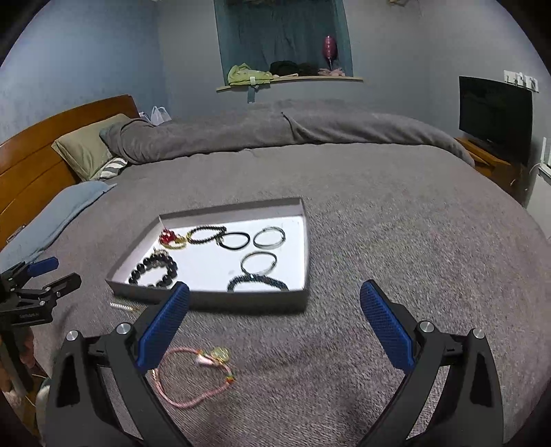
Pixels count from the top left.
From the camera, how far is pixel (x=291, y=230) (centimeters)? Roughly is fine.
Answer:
Approximately 33 cm
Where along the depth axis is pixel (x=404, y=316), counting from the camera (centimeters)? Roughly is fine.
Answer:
Approximately 7 cm
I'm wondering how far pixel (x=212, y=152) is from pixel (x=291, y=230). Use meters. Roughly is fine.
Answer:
Approximately 0.68 m
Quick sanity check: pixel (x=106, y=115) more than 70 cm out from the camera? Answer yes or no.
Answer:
Yes
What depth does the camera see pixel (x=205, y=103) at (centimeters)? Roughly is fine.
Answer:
Approximately 207 cm
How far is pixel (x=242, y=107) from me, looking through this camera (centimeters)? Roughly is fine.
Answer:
Approximately 124 cm
